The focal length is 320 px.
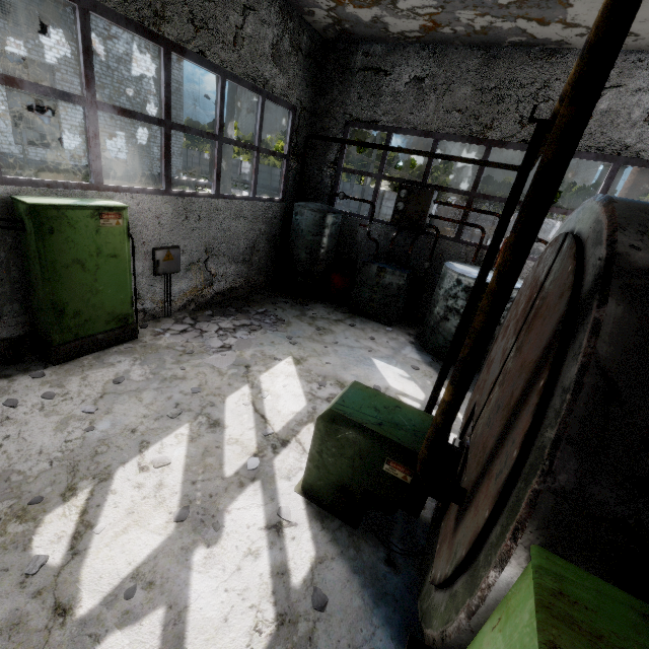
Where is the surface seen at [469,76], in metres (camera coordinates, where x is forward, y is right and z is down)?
(7.71, 3.44, -5.89)

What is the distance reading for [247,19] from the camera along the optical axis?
6.60 m

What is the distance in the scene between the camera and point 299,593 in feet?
9.85

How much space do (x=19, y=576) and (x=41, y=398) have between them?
252 cm

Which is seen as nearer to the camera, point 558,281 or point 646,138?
point 558,281

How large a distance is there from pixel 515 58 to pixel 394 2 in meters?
3.00

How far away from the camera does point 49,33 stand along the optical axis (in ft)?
69.1

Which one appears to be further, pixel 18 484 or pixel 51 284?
pixel 51 284

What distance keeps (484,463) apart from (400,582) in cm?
202

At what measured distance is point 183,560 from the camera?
3068 millimetres

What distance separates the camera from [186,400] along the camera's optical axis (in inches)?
199

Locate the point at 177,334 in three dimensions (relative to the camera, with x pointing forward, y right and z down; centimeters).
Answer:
(677, -306, 20)

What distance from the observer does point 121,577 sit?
2.86 metres

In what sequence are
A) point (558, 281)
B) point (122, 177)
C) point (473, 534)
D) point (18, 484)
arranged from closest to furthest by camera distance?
point (473, 534) < point (558, 281) < point (18, 484) < point (122, 177)

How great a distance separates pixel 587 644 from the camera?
2.93 ft

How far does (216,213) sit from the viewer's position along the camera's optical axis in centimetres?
764

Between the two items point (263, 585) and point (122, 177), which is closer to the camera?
point (263, 585)

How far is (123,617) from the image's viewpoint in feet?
8.61

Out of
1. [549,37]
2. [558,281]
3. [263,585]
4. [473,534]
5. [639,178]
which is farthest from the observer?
[639,178]

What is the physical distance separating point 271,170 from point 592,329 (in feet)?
170

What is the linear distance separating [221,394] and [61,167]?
78.1 feet

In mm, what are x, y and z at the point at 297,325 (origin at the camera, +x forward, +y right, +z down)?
(8312, -688, 13)

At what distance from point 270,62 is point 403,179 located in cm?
429
